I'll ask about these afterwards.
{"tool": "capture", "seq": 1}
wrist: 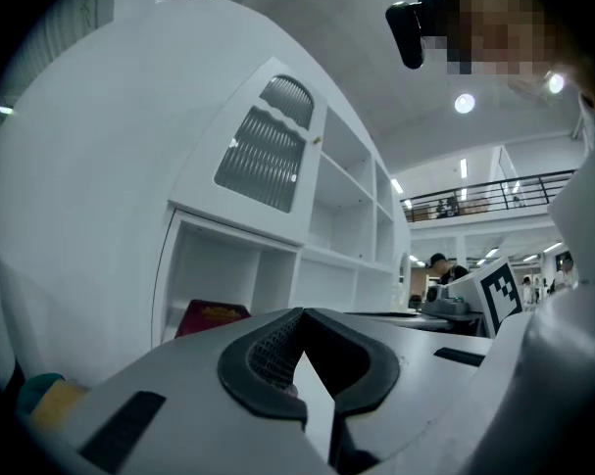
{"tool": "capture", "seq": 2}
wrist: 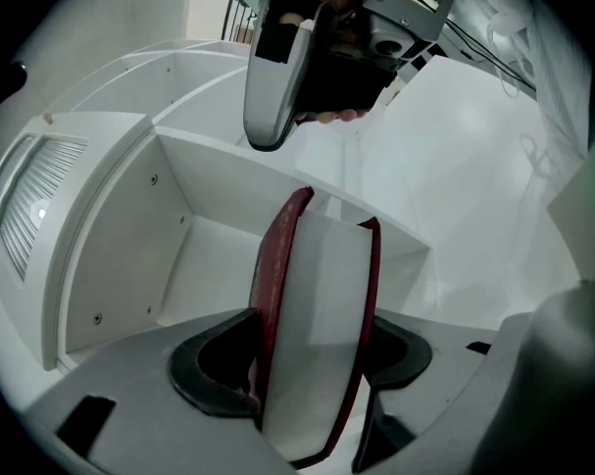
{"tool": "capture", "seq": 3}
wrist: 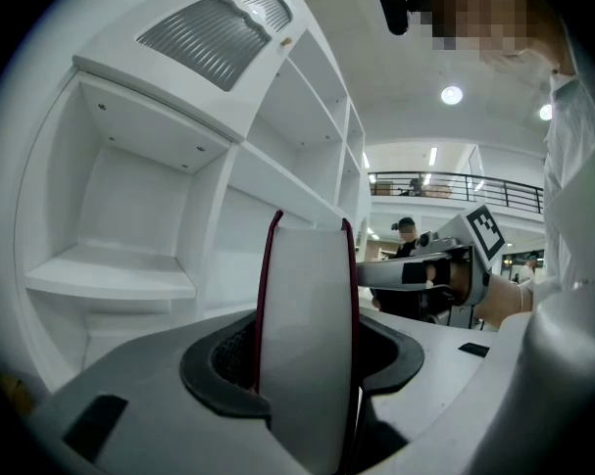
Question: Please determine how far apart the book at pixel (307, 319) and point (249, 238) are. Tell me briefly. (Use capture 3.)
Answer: Somewhere around 19.7 in.

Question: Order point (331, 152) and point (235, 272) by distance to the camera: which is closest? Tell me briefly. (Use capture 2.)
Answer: point (235, 272)

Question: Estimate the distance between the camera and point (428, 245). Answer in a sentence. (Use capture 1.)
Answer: It's about 127.9 in away.

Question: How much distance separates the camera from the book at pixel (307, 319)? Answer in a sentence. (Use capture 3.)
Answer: The book at pixel (307, 319) sits about 3.6 in away.

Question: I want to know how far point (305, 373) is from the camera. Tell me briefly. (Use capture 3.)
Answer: Estimated at 3.0 in.

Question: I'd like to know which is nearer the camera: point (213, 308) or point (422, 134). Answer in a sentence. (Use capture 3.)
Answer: Point (213, 308) is closer.

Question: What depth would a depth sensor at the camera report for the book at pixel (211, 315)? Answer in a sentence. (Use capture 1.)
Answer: The depth is 11.4 in.

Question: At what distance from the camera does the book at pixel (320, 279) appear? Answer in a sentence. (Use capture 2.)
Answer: It's 3.4 in away.

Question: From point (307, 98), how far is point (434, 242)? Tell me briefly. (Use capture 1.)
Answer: Just about 174.2 in.

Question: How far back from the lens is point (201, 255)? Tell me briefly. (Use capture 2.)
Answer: Looks like 11.6 in.

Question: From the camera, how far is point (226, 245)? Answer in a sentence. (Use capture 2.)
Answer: I'd estimate 12.6 in.

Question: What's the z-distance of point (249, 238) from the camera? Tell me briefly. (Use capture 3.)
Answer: Somewhere near 21.7 in.

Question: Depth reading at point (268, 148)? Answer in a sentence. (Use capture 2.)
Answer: It's 3.6 in away.

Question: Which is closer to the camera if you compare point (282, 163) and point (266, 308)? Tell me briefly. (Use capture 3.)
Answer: Point (266, 308).

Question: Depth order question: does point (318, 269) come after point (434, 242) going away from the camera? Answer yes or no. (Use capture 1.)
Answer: no

